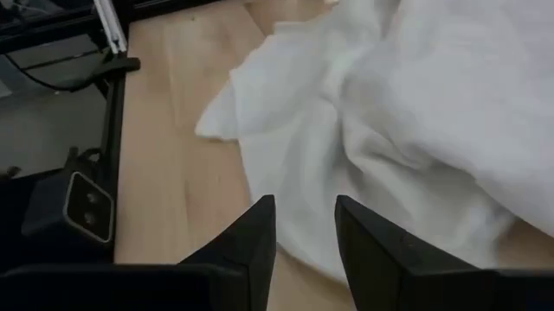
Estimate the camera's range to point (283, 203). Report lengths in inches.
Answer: 8.3 inches
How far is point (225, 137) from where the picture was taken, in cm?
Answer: 26.7 centimetres
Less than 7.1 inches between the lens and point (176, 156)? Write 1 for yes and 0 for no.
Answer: 0
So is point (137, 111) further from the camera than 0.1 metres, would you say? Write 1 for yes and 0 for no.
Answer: 1
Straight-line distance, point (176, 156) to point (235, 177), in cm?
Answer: 6.5 centimetres
